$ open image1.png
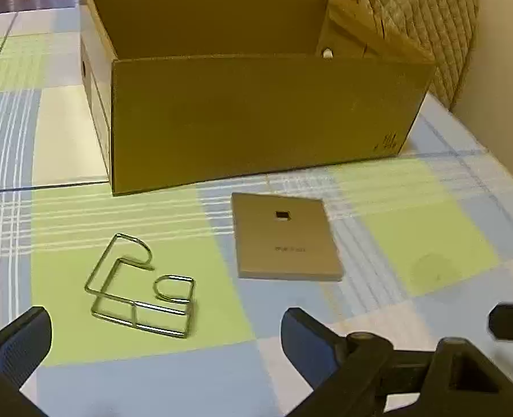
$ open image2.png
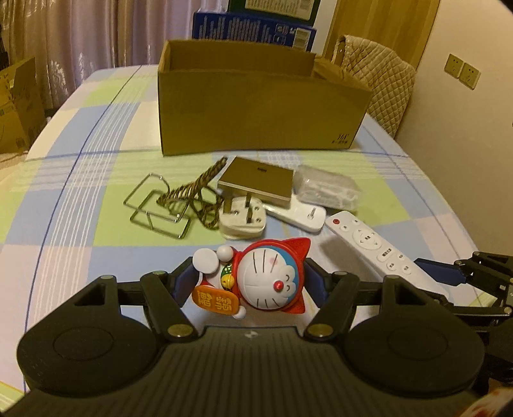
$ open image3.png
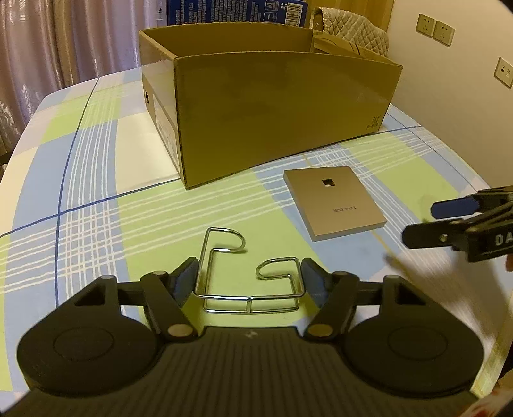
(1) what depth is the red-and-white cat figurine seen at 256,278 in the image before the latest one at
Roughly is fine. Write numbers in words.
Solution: Twelve centimetres.
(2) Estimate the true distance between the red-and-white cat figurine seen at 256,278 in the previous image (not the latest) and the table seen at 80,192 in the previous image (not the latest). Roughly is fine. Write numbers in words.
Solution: Twenty-seven centimetres.
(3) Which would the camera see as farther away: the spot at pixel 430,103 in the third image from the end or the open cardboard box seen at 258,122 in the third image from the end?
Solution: The spot at pixel 430,103 in the third image from the end.
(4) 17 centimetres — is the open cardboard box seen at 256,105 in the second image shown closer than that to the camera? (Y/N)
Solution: N.
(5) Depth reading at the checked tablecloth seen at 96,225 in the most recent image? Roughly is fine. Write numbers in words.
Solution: Nineteen centimetres.
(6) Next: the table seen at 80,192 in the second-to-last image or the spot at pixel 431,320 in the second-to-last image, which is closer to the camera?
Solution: The spot at pixel 431,320 in the second-to-last image.
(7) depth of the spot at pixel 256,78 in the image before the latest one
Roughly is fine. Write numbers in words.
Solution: Twenty-seven centimetres.
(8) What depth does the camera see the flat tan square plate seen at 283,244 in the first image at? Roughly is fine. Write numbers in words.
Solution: Thirty-five centimetres.
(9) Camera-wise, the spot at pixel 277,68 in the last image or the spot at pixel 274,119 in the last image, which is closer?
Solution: The spot at pixel 277,68 in the last image.
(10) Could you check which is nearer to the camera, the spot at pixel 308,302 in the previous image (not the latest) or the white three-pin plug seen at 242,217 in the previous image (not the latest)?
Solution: The spot at pixel 308,302 in the previous image (not the latest).
